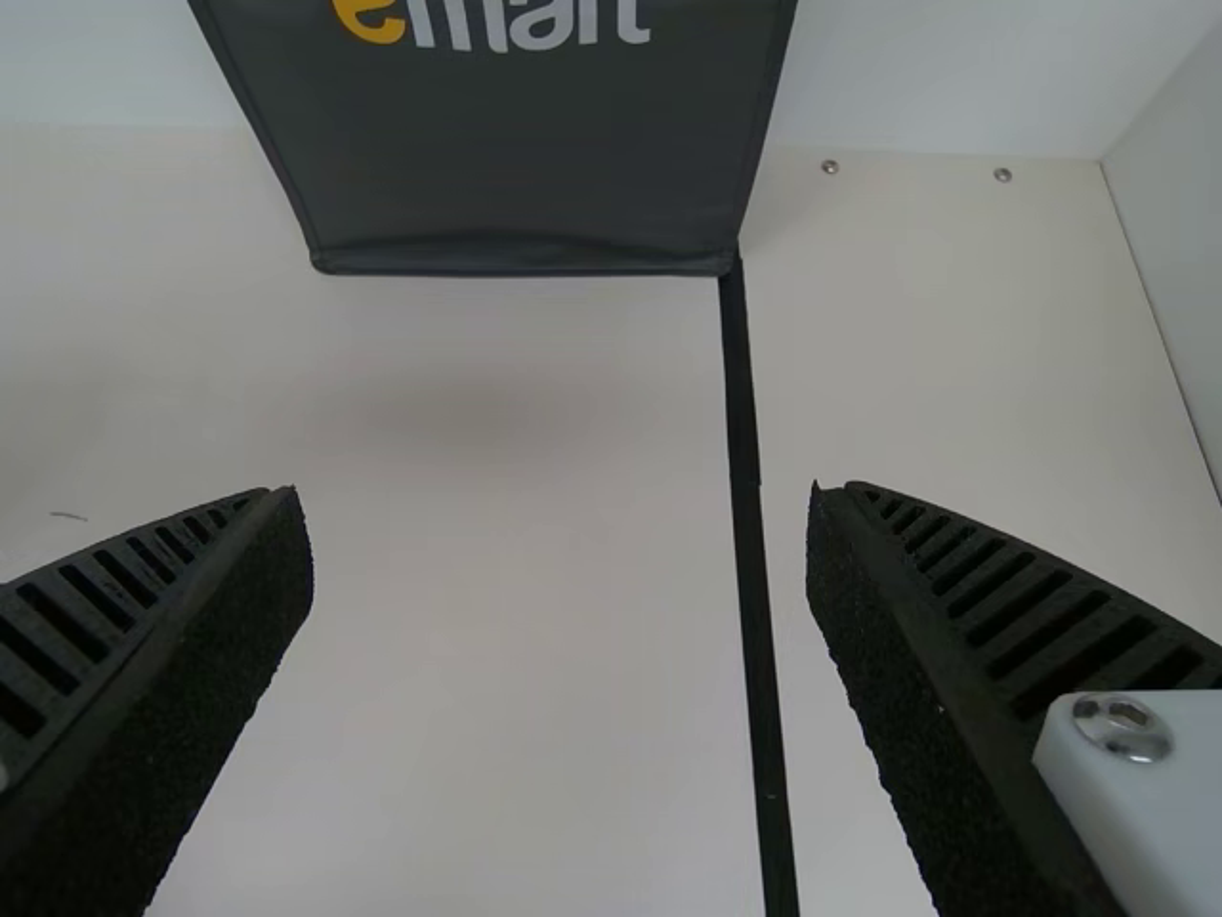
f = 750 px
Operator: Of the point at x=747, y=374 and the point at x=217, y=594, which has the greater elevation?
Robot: point at x=217, y=594
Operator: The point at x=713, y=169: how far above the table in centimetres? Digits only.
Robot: 9.8
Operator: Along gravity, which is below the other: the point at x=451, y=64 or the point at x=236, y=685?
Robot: point at x=451, y=64
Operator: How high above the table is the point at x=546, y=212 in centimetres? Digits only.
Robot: 6.4
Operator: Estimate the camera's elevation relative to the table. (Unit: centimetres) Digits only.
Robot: 42.9
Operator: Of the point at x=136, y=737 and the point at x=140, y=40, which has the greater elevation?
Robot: point at x=136, y=737
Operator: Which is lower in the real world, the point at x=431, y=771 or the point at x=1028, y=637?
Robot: point at x=431, y=771
